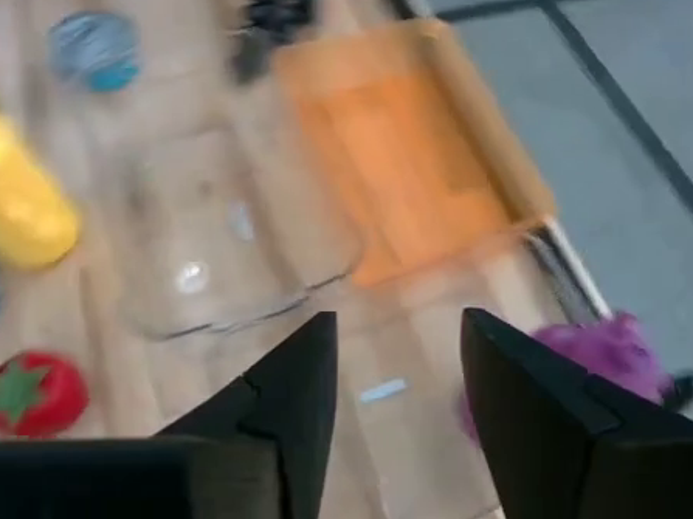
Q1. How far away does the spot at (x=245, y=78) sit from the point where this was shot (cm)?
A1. 55.5 cm

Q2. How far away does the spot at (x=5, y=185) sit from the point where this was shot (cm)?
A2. 35.1 cm

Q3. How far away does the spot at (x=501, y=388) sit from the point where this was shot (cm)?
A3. 8.3 cm

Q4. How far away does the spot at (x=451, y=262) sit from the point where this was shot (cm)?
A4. 47.6 cm

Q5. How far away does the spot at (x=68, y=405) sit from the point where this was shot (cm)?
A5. 36.3 cm

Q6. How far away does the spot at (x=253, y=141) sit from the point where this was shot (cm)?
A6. 52.0 cm

